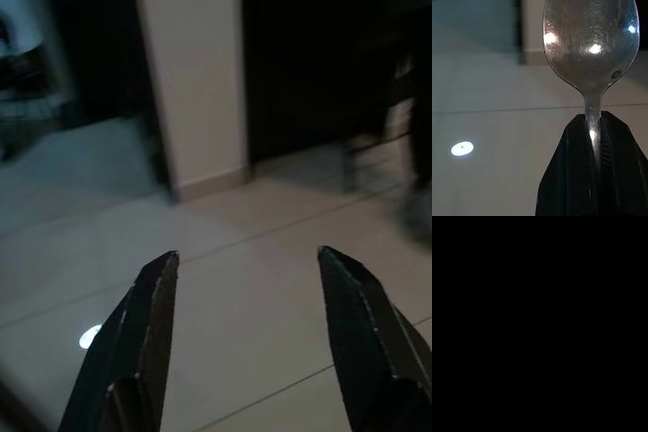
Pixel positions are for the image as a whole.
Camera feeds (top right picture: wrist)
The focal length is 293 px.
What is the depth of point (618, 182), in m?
0.070
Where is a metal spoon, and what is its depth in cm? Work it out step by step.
Position in the image: (591, 16)
Edges: (545, 54), (636, 54)
Size in pixels = 636 - 545 = 91 px
Real size ≈ 3.7 cm
Depth = focal length * real size / size in pixels = 293 * 3.7 / 91 = 11.9 cm
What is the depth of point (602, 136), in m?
0.092
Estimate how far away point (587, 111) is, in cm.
10.4
